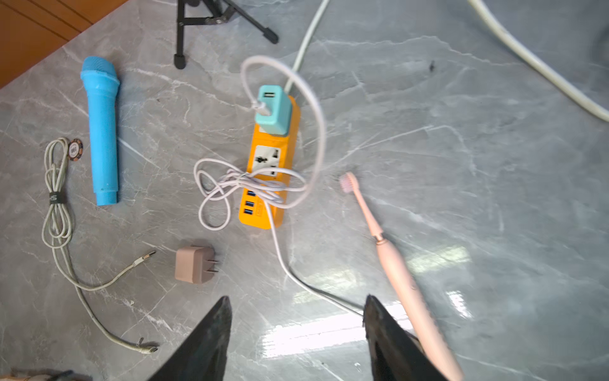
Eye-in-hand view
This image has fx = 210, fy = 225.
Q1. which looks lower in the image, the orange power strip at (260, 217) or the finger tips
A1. the finger tips

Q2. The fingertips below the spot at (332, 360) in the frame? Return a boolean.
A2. false

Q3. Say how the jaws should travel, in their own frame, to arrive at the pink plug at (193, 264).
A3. 5.6 inches to the left; 5.0 inches down; 5.9 inches forward

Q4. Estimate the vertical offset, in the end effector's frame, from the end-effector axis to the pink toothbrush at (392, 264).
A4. 3.4 inches down

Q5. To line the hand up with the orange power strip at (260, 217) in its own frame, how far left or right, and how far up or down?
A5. 1.9 inches to the left; 2.5 inches down

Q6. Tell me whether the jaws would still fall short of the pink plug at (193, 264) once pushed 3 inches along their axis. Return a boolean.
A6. true

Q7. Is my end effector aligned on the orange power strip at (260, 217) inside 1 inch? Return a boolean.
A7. false

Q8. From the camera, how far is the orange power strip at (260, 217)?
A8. 10.4 inches

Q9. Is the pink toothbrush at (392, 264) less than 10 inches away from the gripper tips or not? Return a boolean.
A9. true

